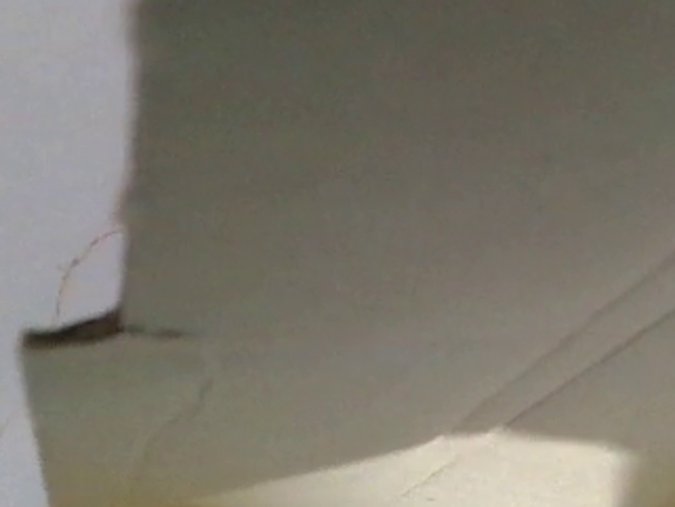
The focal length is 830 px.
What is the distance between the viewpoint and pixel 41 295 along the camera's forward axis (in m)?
0.23

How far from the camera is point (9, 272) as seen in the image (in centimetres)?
23.1

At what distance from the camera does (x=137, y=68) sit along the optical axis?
0.25m

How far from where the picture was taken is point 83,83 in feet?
0.82

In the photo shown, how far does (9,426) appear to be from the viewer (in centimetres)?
22.0

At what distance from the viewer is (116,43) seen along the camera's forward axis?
25.5cm

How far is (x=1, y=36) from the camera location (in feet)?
0.82

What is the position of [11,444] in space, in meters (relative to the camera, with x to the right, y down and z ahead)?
(-0.081, 0.048, 0.219)

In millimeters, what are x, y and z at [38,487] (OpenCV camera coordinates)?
(-74, 59, 217)

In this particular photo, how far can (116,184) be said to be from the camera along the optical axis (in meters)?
0.24

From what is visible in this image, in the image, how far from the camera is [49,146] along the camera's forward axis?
0.797 ft

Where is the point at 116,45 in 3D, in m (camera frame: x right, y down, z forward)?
(-0.064, -0.061, 0.254)
